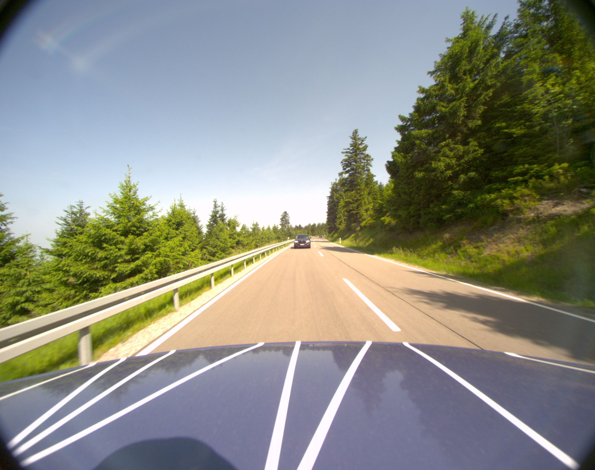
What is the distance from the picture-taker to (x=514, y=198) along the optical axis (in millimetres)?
9540

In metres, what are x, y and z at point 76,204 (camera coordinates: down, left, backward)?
(-2.38, 15.96, -15.00)

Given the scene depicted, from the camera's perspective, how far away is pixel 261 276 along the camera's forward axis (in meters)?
8.58

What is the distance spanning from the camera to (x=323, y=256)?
15530 millimetres

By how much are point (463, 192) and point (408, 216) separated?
14.2 ft

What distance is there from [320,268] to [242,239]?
18309 mm

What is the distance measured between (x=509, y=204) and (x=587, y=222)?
277cm

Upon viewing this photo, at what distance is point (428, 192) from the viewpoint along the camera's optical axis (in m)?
14.3

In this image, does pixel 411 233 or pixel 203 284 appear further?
pixel 411 233

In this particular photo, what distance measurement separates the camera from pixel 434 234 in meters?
14.6

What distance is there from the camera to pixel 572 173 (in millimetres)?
9232

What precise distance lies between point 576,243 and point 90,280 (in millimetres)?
18621

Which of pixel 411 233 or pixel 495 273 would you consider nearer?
pixel 495 273

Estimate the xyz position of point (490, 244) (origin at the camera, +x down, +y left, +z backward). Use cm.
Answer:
(30, -881, -958)

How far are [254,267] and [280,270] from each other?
2134 millimetres

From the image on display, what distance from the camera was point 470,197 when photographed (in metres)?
12.3

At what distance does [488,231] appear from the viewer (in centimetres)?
1040

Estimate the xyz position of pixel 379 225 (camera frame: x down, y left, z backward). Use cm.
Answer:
(-149, -1045, -2689)

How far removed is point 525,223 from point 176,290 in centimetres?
1329

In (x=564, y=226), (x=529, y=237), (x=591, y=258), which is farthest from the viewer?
(x=529, y=237)

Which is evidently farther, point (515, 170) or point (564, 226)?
point (515, 170)

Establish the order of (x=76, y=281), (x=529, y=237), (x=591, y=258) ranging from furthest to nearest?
(x=76, y=281)
(x=529, y=237)
(x=591, y=258)

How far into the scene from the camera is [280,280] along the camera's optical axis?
7.83 meters
